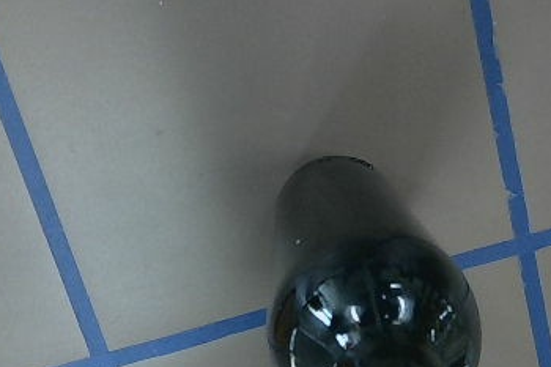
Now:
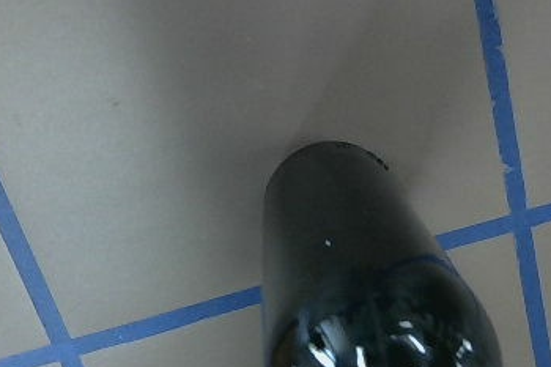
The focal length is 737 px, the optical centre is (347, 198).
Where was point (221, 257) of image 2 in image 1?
[248, 275]
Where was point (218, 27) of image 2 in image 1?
[250, 65]
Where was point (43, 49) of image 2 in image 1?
[97, 84]
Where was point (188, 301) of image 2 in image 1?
[217, 317]
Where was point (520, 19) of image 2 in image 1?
[518, 59]
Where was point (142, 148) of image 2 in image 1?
[180, 173]
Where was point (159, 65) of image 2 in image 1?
[198, 98]
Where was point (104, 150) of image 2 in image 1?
[147, 175]
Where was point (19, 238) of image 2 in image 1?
[67, 255]
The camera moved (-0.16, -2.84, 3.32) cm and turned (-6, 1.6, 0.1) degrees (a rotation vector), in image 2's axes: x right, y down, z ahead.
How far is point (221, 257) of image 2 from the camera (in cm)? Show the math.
Match in image 1: (248, 275)
Lens distortion: small
Without the rotation = (248, 275) rotated by (6, -1.6, -0.1) degrees = (228, 198)
Shift in y = 198 − 257 = -59 px
Pixels from centre = 198 − 198 = 0 px
Depth = (focal length × move down − pixels from centre × move ahead) / shift = (737 × (-2.84) − 0 × 3.32) / (-59) = (-2093.08 − 0) / (-59) = -2093.08 / (-59) = 35.5 cm
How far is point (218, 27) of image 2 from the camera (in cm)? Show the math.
Match in image 1: (250, 65)
Lens distortion: small
Without the rotation = (250, 65) rotated by (6, -1.6, -0.1) degrees = (226, -17)
Shift in y = -17 − 27 = -44 px
Pixels from centre = -17 − 198 = -215 px
Depth = (focal length × move down − pixels from centre × move ahead) / shift = (737 × (-2.84) − (-215) × 3.32) / (-44) = (-2093.08 − (-713.8)) / (-44) = -1379.28 / (-44) = 31.3 cm
